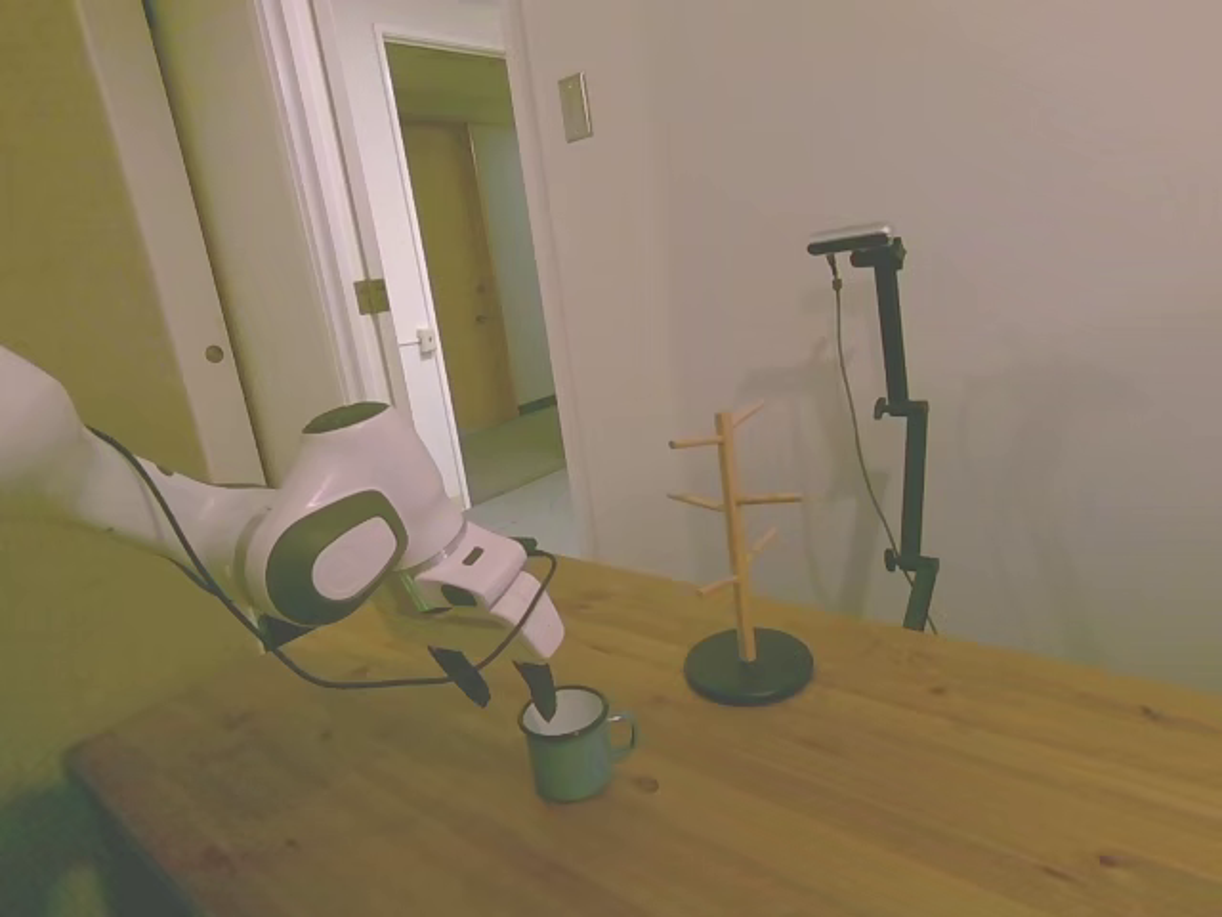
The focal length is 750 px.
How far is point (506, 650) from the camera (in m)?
0.662
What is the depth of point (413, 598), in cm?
63.5
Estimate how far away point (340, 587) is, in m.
0.543
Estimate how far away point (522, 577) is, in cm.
64.1
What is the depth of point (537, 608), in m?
0.637
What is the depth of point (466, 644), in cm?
69.1
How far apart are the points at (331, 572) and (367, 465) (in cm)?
8.6
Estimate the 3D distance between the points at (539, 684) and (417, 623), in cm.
13.0
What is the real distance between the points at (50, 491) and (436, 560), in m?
0.269
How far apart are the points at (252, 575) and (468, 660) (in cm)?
27.6
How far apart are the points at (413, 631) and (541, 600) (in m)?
0.163
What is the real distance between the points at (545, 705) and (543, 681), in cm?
2.8
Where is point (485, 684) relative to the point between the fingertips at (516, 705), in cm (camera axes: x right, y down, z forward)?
-3.4, -1.5, 2.0
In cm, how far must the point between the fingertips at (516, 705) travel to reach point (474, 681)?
5.0
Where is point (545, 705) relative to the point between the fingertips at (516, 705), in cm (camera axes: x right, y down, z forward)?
3.3, -1.4, -4.2
